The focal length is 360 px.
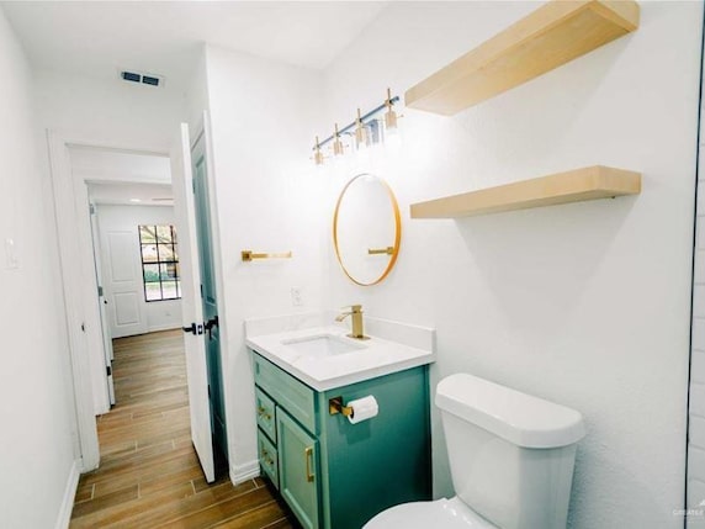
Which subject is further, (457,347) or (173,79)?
(173,79)

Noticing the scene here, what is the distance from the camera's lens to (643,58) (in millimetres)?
903

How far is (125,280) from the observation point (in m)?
5.97

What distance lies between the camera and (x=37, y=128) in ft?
6.76

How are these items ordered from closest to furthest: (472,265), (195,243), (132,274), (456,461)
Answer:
1. (456,461)
2. (472,265)
3. (195,243)
4. (132,274)

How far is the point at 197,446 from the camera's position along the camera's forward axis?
2.25 metres

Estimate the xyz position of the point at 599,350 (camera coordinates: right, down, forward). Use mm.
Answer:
(706, 247, 1028)

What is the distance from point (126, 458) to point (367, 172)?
2.41 metres

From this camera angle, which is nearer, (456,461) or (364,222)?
(456,461)

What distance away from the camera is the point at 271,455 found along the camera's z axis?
184cm

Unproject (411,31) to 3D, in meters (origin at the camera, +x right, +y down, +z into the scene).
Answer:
(0.26, -1.03, 1.58)

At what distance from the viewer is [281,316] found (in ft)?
6.94

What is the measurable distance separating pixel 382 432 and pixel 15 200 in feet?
5.79

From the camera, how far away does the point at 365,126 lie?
1751mm

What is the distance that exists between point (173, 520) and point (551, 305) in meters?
1.99

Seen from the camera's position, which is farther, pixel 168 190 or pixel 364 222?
pixel 168 190

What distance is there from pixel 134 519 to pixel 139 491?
25cm

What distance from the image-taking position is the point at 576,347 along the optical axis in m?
1.08

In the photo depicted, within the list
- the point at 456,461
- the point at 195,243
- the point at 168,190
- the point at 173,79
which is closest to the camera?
the point at 456,461

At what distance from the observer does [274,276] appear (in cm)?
211

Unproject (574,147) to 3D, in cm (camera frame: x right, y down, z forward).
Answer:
(65, -34, 106)

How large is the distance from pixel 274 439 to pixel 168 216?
18.6 feet

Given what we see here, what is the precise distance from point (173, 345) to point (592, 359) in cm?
540
